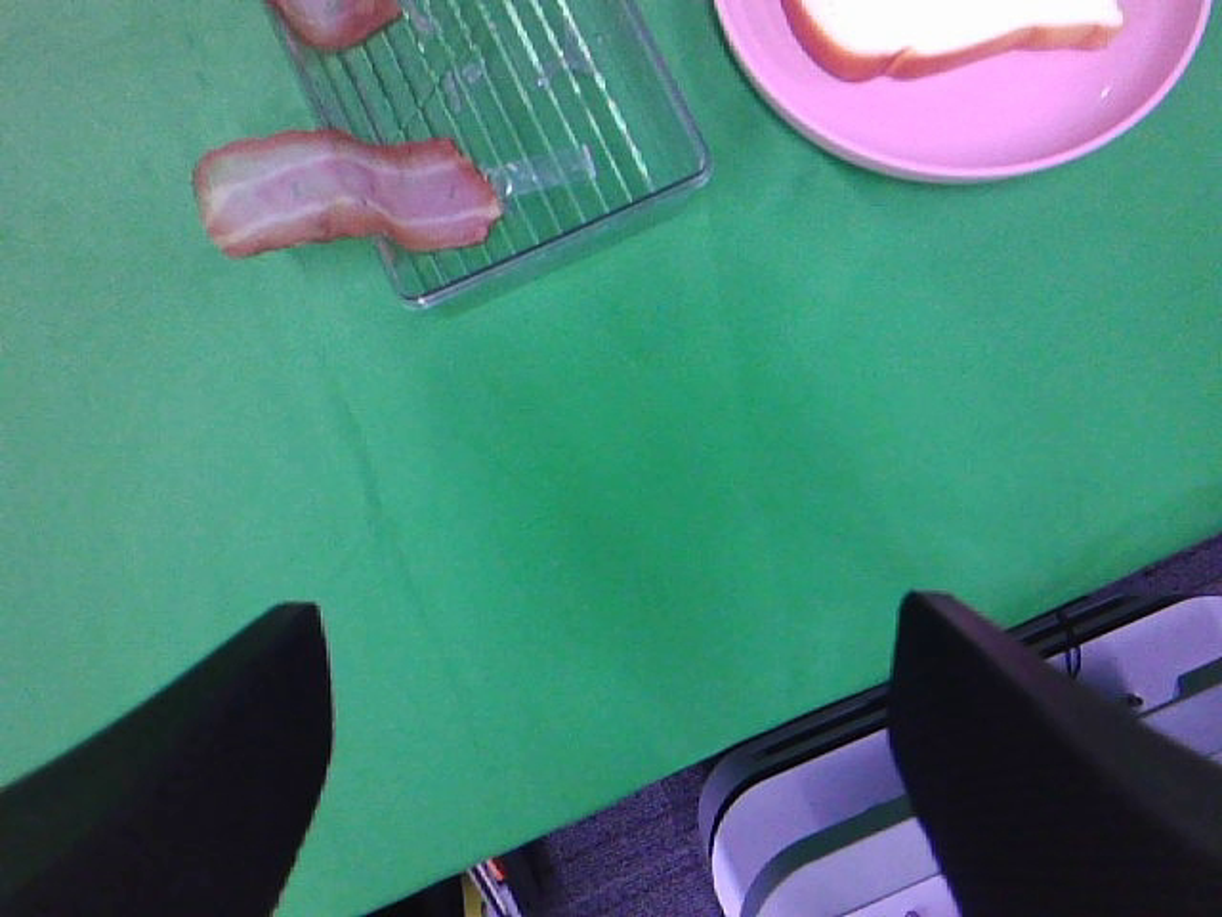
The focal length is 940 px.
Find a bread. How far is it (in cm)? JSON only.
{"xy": [863, 39], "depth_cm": 39.2}
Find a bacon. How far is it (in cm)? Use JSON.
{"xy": [287, 190], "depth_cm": 34.3}
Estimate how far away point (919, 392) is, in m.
0.40
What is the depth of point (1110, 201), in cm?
40.9
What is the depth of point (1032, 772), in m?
0.09
